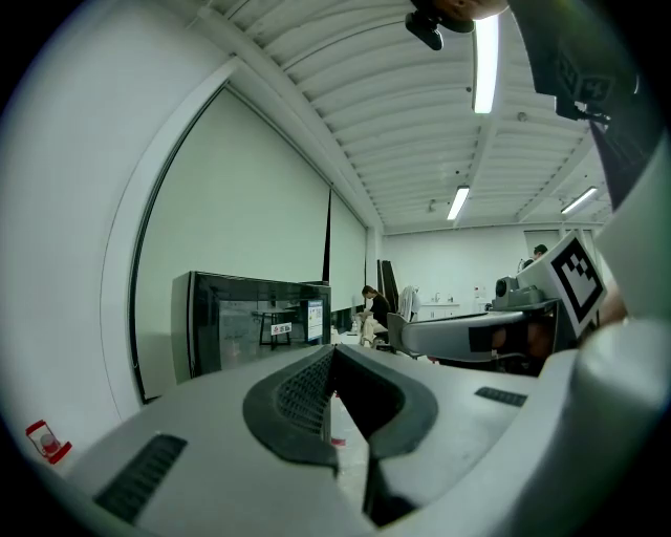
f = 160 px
**Question:** Does pixel <457, 244> appear closer to the camera than pixel <390, 197> in this picture? Answer yes or no.
**Answer:** no

**Question:** How far does the camera sit from pixel <455, 279>, in cm? No need to be exact.
**Answer:** 360 centimeters

**Question:** I want to know how far pixel <278, 136> is from the camera. In cm, please. No need to be exact.
**Answer:** 129 centimeters

**Question:** pixel <218, 326> further from lens than pixel <416, 227>
Answer yes or no.
**Answer:** no

**Question:** Work out how far pixel <278, 136> is from pixel <455, 279>. In cm, please. No need to be exact.
**Answer:** 472 centimeters

**Question:** How far does pixel <390, 197> sit from pixel <457, 244>, in cm? No need to be exact.
**Answer:** 247 centimeters

**Question:** Straight-line distance, pixel <416, 227> to pixel <218, 326>, in cm? No need to be exact.
**Answer:** 488 centimeters

**Question:** So is pixel <229, 298> further from the camera than 50 centimeters, would you say? Answer yes or no.
**Answer:** no

